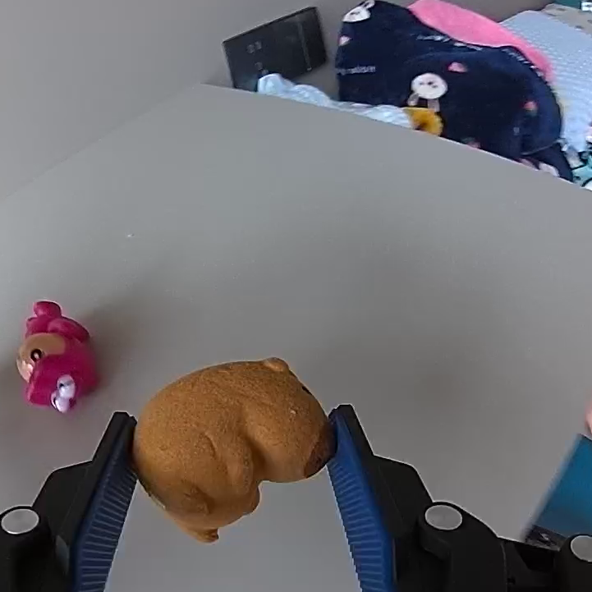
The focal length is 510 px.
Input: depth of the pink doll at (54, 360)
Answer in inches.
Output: Approx. 9.2 in
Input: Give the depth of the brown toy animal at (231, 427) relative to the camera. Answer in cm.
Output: Approx. 10.6 cm
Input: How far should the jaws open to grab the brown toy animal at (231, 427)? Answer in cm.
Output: Approx. 3.0 cm
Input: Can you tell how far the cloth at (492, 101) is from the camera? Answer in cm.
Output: Approx. 46.3 cm
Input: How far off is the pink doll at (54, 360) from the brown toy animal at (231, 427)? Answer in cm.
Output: Approx. 15.4 cm
